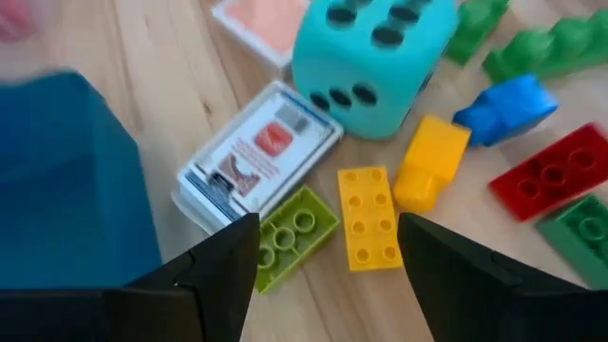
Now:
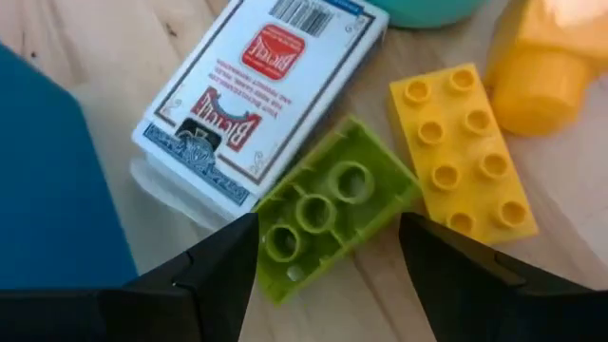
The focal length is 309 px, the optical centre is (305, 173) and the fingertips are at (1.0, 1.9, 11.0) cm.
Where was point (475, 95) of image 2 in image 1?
[381, 185]
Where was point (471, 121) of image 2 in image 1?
[377, 199]
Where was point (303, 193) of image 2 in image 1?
[275, 227]
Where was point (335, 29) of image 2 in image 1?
[312, 133]
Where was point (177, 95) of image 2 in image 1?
[209, 155]
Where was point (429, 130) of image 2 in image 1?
[354, 201]
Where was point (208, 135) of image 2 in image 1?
[226, 183]
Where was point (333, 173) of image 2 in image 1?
[294, 215]
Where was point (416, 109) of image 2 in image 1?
[349, 188]
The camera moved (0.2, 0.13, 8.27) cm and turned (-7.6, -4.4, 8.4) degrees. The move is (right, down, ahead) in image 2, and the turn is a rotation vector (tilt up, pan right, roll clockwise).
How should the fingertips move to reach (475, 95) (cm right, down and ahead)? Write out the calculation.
Same point in image 1: (381, 185)
Lens distortion: small
Corrected for the turn = (381, 185) rotated by (7.6, 4.4, -8.4) degrees = (405, 130)
Shift in x = 405 − 475 = -70 px
Pixels from centre = 405 − 305 = 100 px
Depth = (focal length × move right − pixels from centre × move ahead) ÷ shift = (309 × 0.2 − 100 × 8.27) ÷ (-70) = (61.8 − 827) ÷ (-70) = -765.2 ÷ (-70) = 10.9 cm
Right of the camera = (x − centre x) × depth ÷ focal length = (475 − 305) × 10.9 ÷ 309 = 6.0 cm
Down from the camera = (y − centre y) × depth ÷ focal length = (95 − 173) × 10.9 ÷ 309 = -2.8 cm
Offset = (right, down, depth) − fingertips = (6.0, -2.8, 10.9) − (1.0, 1.9, 11.0) = (5.0, -4.7, -0.1) cm
If I closed now, would that point be between the fingertips? no
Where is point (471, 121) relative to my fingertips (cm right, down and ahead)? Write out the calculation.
Same point in image 1: (377, 199)
Lens distortion: small
Corrected for the turn = (377, 199) rotated by (7.6, 4.4, -8.4) degrees = (403, 145)
Shift in x = 403 − 471 = -68 px
Pixels from centre = 403 − 305 = 98 px
Depth = (focal length × move right − pixels from centre × move ahead) ÷ shift = (309 × 0.2 − 98 × 8.27) ÷ (-68) = (61.8 − 810.46) ÷ (-68) = -748.66 ÷ (-68) = 11.0 cm
Right of the camera = (x − centre x) × depth ÷ focal length = (471 − 305) × 11.0 ÷ 309 = 5.9 cm
Down from the camera = (y − centre y) × depth ÷ focal length = (121 − 173) × 11.0 ÷ 309 = -1.9 cm
Offset = (right, down, depth) − fingertips = (5.9, -1.9, 11.0) − (1.0, 1.9, 11.0) = (4.9, -3.8, 0.0) cm
If I closed now, would that point be between the fingertips? no
